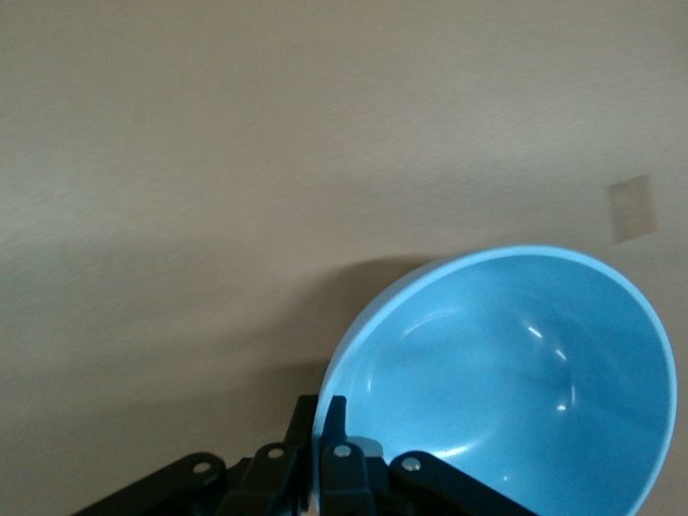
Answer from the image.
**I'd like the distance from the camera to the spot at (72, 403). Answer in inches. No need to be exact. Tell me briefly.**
Looks like 7 inches.

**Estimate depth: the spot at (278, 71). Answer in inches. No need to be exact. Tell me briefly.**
I'd estimate 7 inches.

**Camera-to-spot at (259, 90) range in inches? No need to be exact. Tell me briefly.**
Looks like 7 inches.

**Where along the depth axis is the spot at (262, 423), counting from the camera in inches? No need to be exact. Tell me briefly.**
About 7 inches from the camera.

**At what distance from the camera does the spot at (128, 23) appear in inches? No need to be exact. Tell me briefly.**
6 inches from the camera.

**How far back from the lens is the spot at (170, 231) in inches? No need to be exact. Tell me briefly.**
About 7 inches from the camera.

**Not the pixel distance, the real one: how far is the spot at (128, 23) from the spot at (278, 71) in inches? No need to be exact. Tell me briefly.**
Around 2 inches.

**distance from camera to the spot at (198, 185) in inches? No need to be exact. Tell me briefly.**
It's about 7 inches away.

